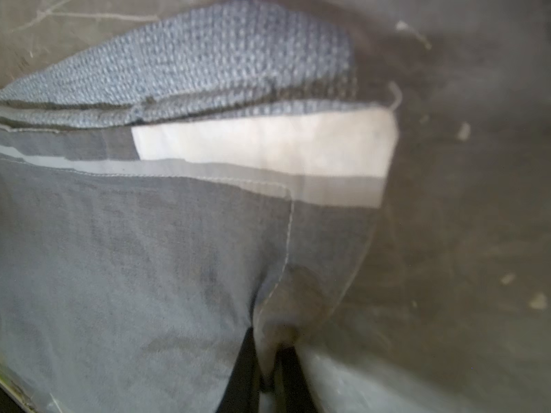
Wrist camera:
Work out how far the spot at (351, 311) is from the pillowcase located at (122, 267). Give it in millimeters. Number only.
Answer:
105
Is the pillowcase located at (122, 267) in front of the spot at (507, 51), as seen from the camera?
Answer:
no
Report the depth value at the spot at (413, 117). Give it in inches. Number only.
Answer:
3.0
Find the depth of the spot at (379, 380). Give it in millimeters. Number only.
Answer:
97
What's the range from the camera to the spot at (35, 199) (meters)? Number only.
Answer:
0.121
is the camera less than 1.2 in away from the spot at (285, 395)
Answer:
no
